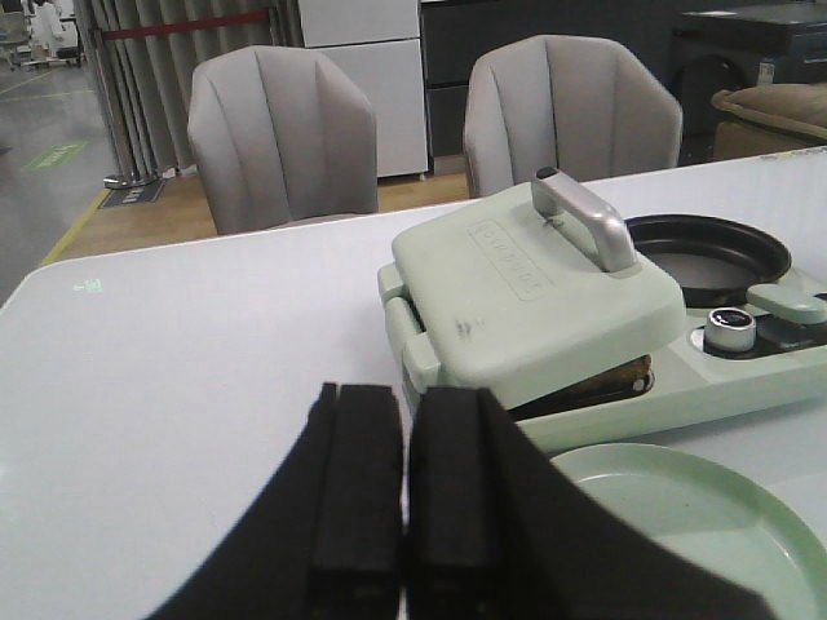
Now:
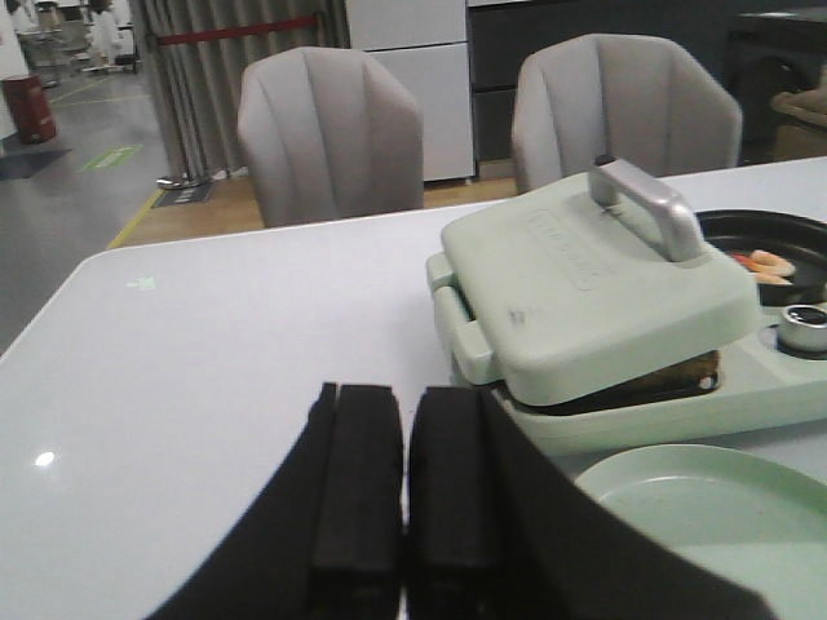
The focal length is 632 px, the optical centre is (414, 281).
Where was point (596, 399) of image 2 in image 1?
[537, 406]
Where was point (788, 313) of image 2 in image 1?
[714, 316]
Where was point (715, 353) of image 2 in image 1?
[646, 357]
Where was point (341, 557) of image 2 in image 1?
on the gripper
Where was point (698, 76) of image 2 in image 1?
[640, 78]
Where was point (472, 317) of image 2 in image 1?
[422, 328]
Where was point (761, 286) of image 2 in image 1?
[690, 290]
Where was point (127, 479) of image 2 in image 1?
[84, 497]
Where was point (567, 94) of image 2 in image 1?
[516, 96]
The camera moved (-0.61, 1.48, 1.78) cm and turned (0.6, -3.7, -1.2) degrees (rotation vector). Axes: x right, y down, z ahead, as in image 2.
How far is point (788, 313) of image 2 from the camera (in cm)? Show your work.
In image 1: (714, 316)
Lens distortion: small
Corrected for the turn = (714, 316) rotated by (-0.6, 3.7, 1.2) degrees = (765, 331)
Parallax in x = 765 - 788 = -23 px
Pixels from centre = 765 - 414 = 351 px
Depth = (focal length · move right - pixels from centre · move ahead) / parallax = (632 · (-0.61) - 351 · 1.78) / (-23) = (-385.52 - 624.78) / (-23) = -1010.3 / (-23) = 43.9 cm
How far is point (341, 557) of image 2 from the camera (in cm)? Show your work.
In image 1: it moves with the camera, so can't triangulate
Depth by eye ≈ 7.4 cm
